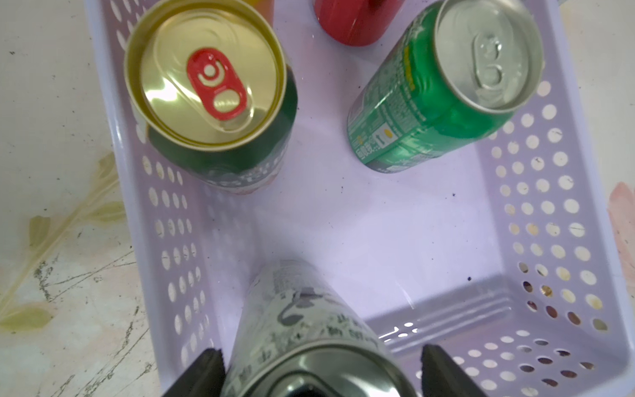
camera range to the point at (236, 289)	8.1 in
camera range to the dark green gold-topped can seen at (206, 73)	4.0 in
camera distance difference the lavender basket seen at (536, 218) vs the bright green can seen at (448, 94)	3.4 in
nearest pick (the point at (331, 201), the point at (225, 37))	the point at (225, 37)
the dark green gold-topped can seen at (206, 73) ↔ the lavender basket seen at (536, 218) distance	9.2 in
estimated depth of the point at (408, 211)	9.2 in
direct distance the point at (331, 201)–the bright green can seen at (448, 94)	4.7 in
